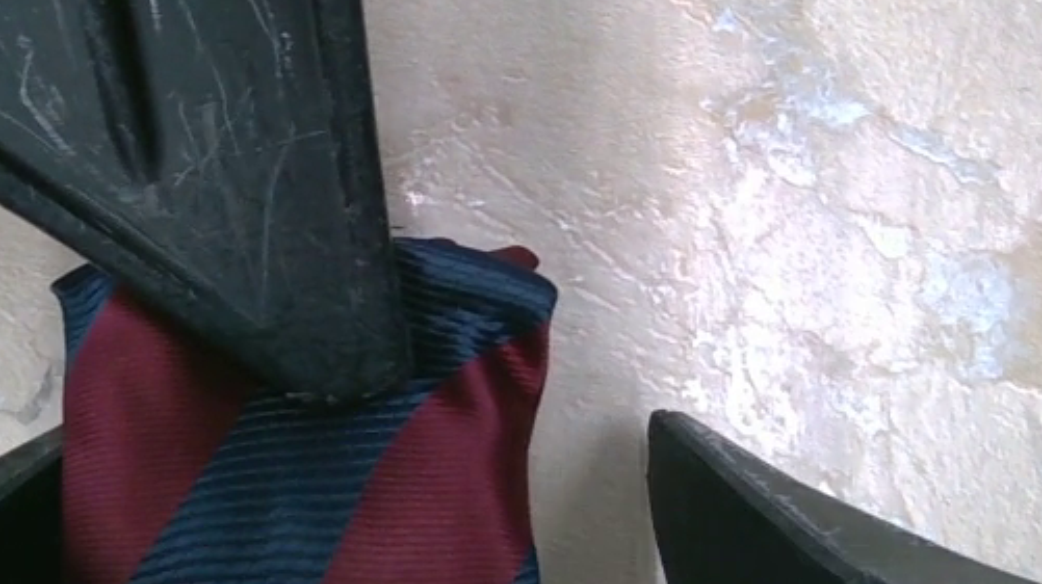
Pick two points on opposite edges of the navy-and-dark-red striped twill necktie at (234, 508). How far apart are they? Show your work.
Physical size ≈ 5.1 cm
Edge pixels: (65, 508), (527, 508)
Apparent size = 527 - 65 = 462 px
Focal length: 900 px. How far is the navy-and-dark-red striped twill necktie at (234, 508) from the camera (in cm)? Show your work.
Depth = focal length × physical size / apparent size = 900 × 5.1 / 462 = 9.9 cm
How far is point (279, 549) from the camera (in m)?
0.096
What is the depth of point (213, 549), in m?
0.096
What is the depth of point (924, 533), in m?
0.155
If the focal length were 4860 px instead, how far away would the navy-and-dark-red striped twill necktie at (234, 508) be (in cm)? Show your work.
Depth = focal length × physical size / apparent size = 4860 × 5.1 / 462 = 53.6 cm
